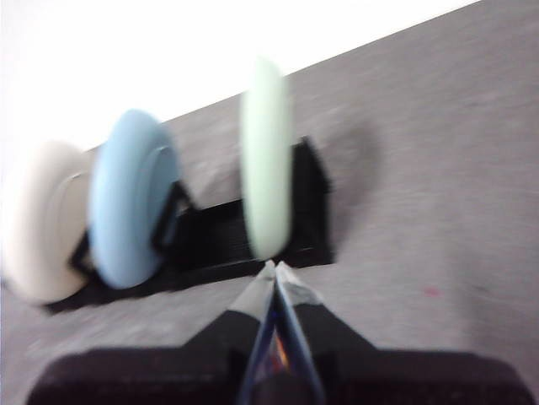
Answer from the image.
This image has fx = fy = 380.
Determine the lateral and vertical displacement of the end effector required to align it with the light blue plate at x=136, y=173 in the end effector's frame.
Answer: Left 12.9 cm, down 3.1 cm
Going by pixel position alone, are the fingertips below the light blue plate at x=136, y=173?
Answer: Yes
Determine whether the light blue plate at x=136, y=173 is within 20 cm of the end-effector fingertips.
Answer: No
